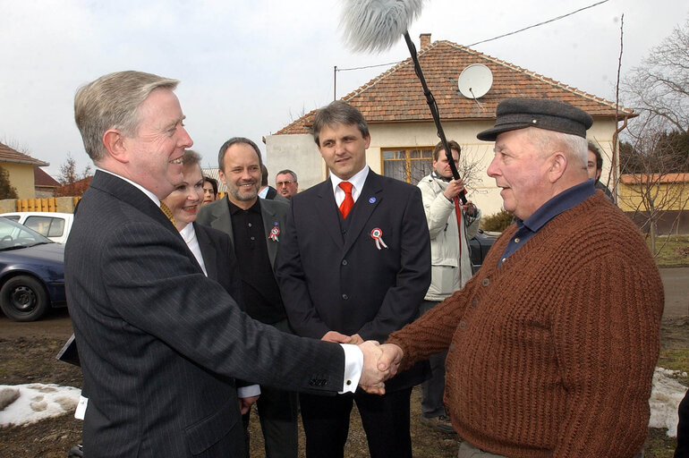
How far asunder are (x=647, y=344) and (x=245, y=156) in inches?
108

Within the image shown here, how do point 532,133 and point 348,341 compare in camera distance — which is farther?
point 348,341

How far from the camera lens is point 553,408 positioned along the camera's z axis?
68.3 inches

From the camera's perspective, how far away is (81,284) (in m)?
1.69

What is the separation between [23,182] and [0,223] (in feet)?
81.4

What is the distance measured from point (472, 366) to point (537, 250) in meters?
0.47

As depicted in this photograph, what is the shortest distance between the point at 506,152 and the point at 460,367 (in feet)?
2.71

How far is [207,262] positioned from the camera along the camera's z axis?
8.93ft

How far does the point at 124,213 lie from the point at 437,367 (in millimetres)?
3385

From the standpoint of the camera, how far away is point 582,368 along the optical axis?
1602mm

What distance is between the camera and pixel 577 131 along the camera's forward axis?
6.21 feet

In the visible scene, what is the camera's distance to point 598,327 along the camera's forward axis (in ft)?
5.19

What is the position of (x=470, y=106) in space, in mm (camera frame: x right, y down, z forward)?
(4133, -4016, 17391)

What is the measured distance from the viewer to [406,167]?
57.1 feet

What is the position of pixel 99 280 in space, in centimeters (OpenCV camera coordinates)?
(-77, 16, 165)

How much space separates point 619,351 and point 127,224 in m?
1.53

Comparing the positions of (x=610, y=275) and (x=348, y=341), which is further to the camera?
(x=348, y=341)

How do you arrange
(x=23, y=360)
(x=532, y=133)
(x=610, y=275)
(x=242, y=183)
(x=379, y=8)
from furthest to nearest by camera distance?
(x=23, y=360)
(x=242, y=183)
(x=379, y=8)
(x=532, y=133)
(x=610, y=275)

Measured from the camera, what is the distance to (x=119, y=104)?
5.86 ft

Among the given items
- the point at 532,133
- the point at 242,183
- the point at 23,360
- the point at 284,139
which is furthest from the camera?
the point at 284,139

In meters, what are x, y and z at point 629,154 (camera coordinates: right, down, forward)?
(2.89, -0.76, 5.37)

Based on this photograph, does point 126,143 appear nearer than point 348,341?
Yes

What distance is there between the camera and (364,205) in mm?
2967
